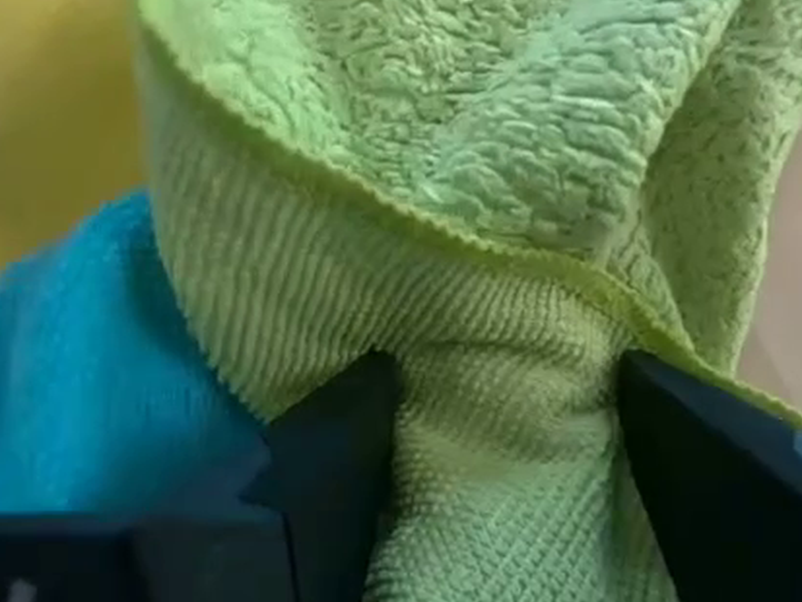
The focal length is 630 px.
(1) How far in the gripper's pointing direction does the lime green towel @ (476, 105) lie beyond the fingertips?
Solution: Along where the gripper points, the separation between its tips and the lime green towel is 0.4 inches.
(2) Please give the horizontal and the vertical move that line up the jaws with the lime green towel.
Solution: Getting the TCP in line with the lime green towel takes 0.2 inches left and 1.8 inches up.
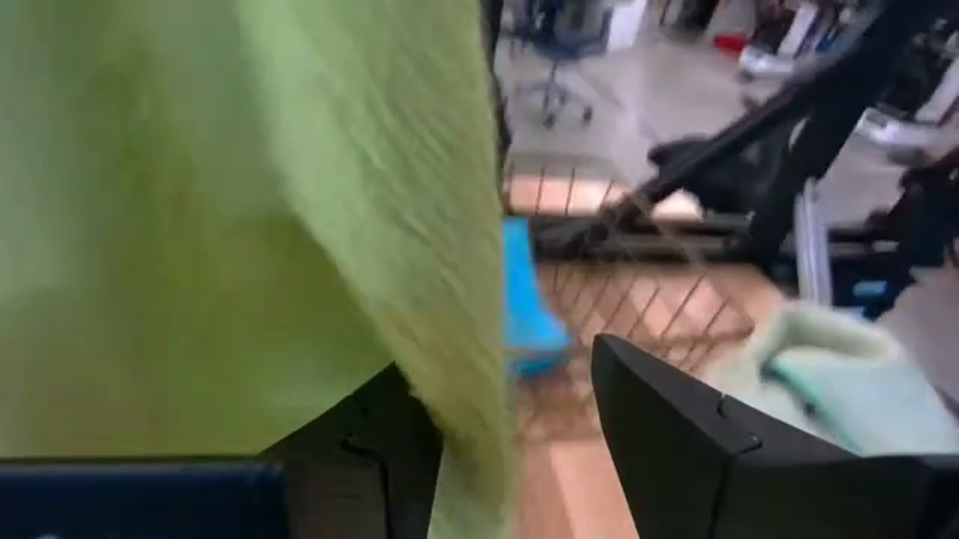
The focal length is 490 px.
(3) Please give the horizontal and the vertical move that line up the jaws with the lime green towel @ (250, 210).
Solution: Getting the TCP in line with the lime green towel @ (250, 210) takes 2.4 inches left and 1.3 inches up.
